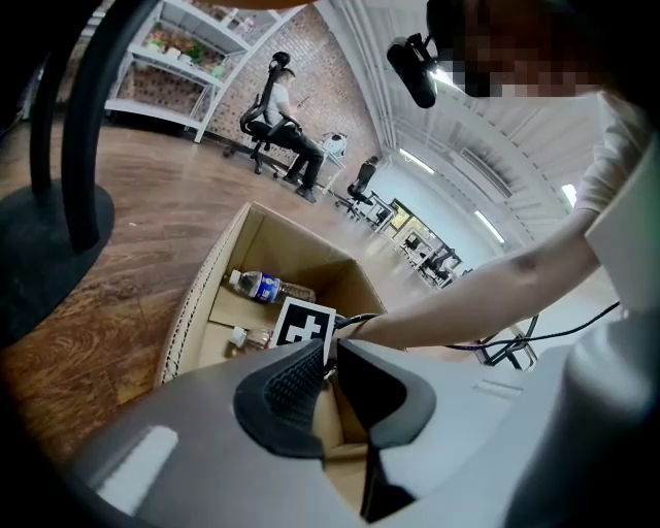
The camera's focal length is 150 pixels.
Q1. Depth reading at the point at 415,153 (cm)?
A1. ~393cm.

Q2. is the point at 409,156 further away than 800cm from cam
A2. No.

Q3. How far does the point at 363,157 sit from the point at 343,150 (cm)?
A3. ~225cm.

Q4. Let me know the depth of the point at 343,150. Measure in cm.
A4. ~248cm.

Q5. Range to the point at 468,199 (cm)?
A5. ~356cm.

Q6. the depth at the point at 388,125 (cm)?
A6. ~311cm.

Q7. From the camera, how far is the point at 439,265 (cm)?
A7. ~361cm.

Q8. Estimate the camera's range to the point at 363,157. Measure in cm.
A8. ~421cm.

